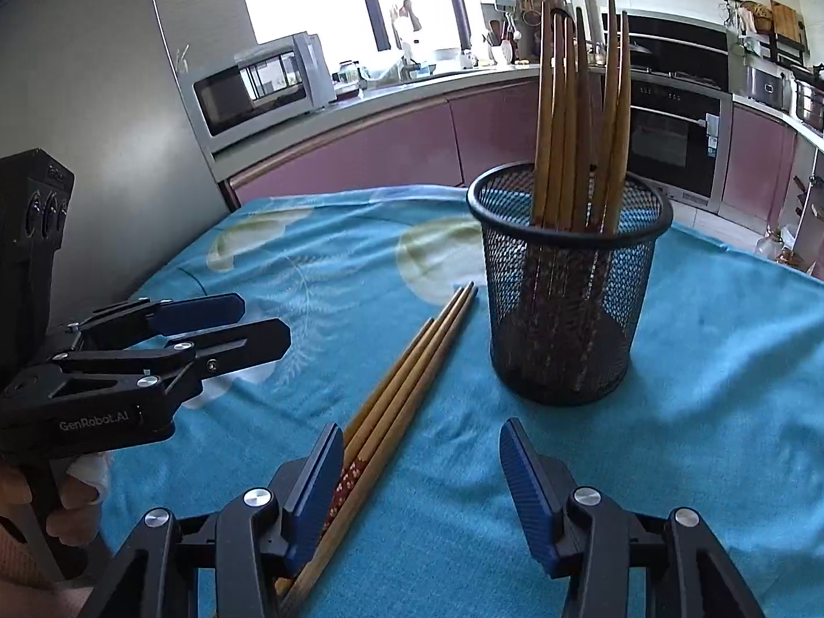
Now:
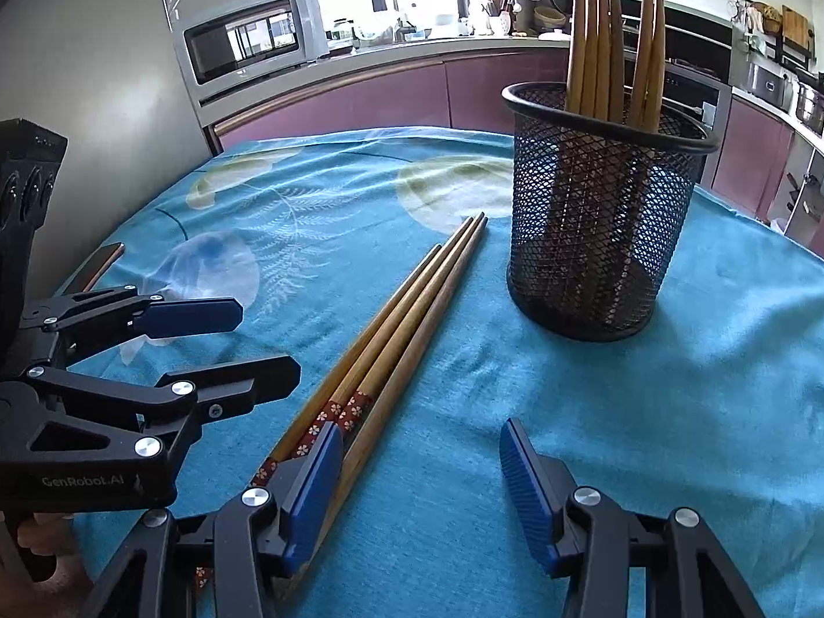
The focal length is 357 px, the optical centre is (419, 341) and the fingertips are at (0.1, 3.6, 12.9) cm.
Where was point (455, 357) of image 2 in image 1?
[440, 425]
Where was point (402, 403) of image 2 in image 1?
[392, 464]
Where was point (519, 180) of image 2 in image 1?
[492, 267]
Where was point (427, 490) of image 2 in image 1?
[412, 537]
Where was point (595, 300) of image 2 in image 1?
[564, 371]
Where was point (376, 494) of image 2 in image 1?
[369, 538]
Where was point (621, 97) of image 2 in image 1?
[588, 174]
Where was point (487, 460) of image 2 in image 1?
[460, 514]
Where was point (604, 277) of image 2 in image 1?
[572, 348]
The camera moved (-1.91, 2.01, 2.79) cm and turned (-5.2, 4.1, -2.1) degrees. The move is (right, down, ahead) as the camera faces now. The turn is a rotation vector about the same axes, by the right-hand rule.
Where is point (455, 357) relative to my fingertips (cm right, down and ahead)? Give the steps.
Match in image 1: (440, 425)
Lens distortion: small
With the camera's turn undone = (440, 425) rotated by (5.2, -4.1, 2.1) degrees = (412, 392)
Shift in x = 412 - 455 = -43 px
Pixels from centre = 412 - 419 = -7 px
Depth = (focal length * move right - pixels from centre * move ahead) / shift = (357 * (-1.91) - (-7) * 2.79) / (-43) = (-681.87 - (-19.53)) / (-43) = -662.34 / (-43) = 15.4 cm
Right of the camera = (x - centre x) * depth / focal length = (455 - 419) * 15.4 / 357 = 1.6 cm
Down from the camera = (y - centre y) * depth / focal length = (357 - 341) * 15.4 / 357 = 0.7 cm
From the fingertips = (right, down, depth) - fingertips = (1.6, 0.7, 15.4) - (0.1, 3.6, 12.9) = (1.5, -2.9, 2.5) cm
Between the fingers? no
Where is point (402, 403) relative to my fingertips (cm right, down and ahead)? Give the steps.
Match in image 1: (392, 464)
Lens distortion: small
With the camera's turn undone = (392, 464) rotated by (5.2, -4.1, 2.1) degrees = (363, 428)
Shift in x = 363 - 402 = -39 px
Pixels from centre = 363 - 419 = -56 px
Depth = (focal length * move right - pixels from centre * move ahead) / shift = (357 * (-1.91) - (-56) * 2.79) / (-39) = (-681.87 - (-156.24)) / (-39) = -525.63 / (-39) = 13.5 cm
Right of the camera = (x - centre x) * depth / focal length = (402 - 419) * 13.5 / 357 = -0.6 cm
Down from the camera = (y - centre y) * depth / focal length = (403 - 341) * 13.5 / 357 = 2.3 cm
From the fingertips = (right, down, depth) - fingertips = (-0.6, 2.3, 13.5) - (0.1, 3.6, 12.9) = (-0.7, -1.3, 0.6) cm
Between the fingers? maybe
